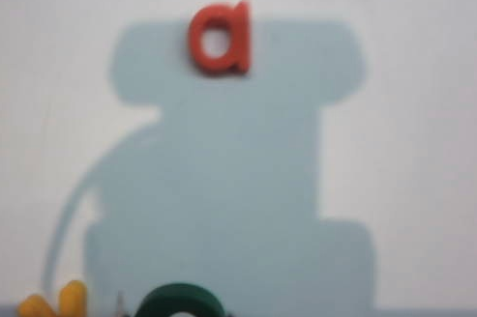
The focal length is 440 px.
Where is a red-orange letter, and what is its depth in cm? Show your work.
Location: (218, 15)
Endpoints: (219, 4), (219, 72)
Apparent span = 72 − 4 = 68 px
Real span ≈ 2.2 cm
Depth = focal length × real span ÷ apparent span = 440 × 2.2 ÷ 68 = 14.2 cm
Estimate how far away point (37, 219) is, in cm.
15.2
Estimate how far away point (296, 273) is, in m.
0.151
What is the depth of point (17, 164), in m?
0.152
